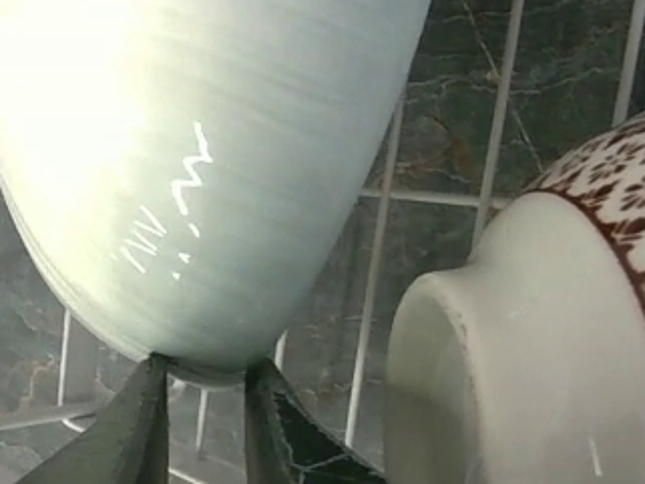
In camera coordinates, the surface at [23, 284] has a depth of 14.4 inches.
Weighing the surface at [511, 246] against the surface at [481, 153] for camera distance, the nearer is the surface at [511, 246].
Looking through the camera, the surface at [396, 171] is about 9.9 inches away.
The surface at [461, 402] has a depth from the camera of 4.2 inches.
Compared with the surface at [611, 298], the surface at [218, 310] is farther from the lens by 1.5 inches.
